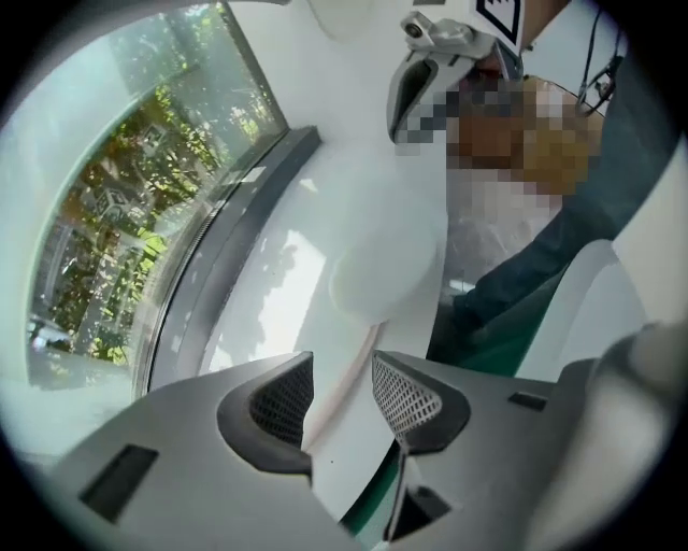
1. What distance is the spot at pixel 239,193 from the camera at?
around 0.237 metres
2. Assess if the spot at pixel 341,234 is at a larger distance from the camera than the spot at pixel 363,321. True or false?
true
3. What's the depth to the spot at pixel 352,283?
around 0.192 metres
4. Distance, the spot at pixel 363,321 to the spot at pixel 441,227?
around 0.162 metres
